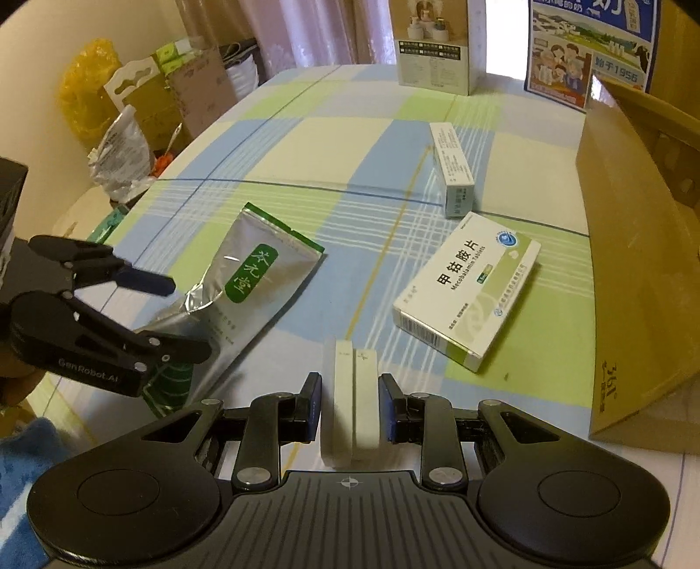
how much further is the surface at 404,168 than the surface at 604,401 from the cam
Options: 1674 millimetres | 391 millimetres | 809 millimetres | 189 millimetres
189 millimetres
Which one is more distant from the lens: the surface at 464,121 or the surface at 325,382?
Options: the surface at 464,121 | the surface at 325,382
the surface at 464,121
Depth estimate for the surface at 125,159, please.
Options: 887 millimetres | 557 millimetres
887 millimetres
The surface at 441,89 — depth?
Options: 274 millimetres | 731 millimetres | 448 millimetres
448 millimetres
Looking at this photo, what's the depth of the surface at 597,105?
Options: 206 millimetres | 94 millimetres
206 millimetres
What distance is there between the surface at 125,159 and the surface at 464,121?
Options: 640 millimetres | 1108 millimetres | 370 millimetres
1108 millimetres
